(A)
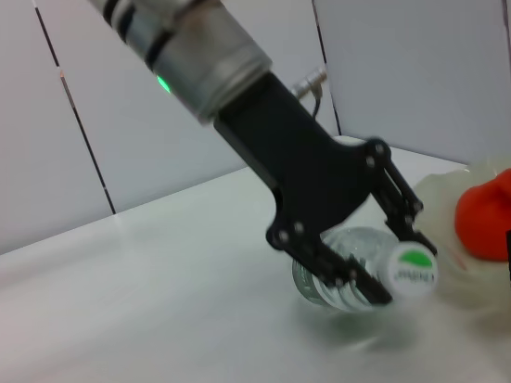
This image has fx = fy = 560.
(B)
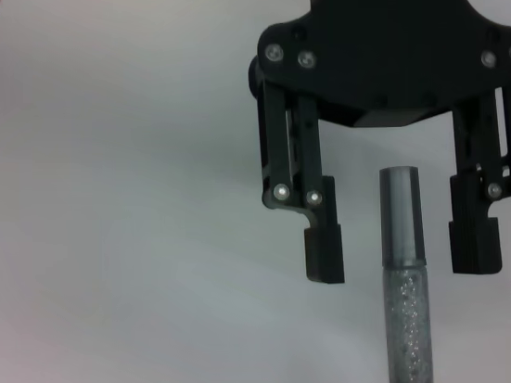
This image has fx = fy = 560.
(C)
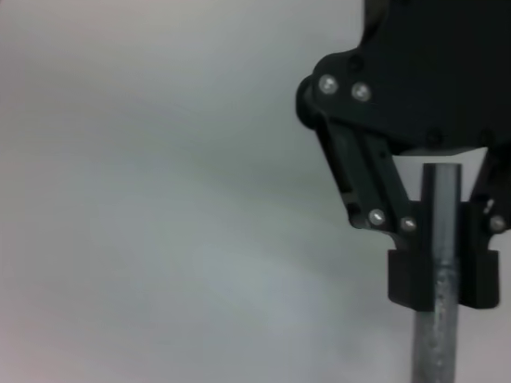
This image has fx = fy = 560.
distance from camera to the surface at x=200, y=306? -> 10.1 inches
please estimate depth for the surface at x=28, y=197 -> 10.2 inches
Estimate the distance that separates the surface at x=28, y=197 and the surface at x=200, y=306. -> 3.6 inches
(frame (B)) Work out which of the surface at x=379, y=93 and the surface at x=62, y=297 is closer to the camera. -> the surface at x=379, y=93
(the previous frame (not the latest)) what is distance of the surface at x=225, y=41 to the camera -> 12.0 inches
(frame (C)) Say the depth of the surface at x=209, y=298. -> 10.1 inches
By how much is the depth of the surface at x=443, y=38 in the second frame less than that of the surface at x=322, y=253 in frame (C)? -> 4.7 inches
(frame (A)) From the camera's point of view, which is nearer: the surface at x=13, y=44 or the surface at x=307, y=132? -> the surface at x=307, y=132
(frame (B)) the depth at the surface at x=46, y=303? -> 10.1 inches
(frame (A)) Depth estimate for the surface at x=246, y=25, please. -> 34.3 inches
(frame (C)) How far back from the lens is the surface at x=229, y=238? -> 10.5 inches
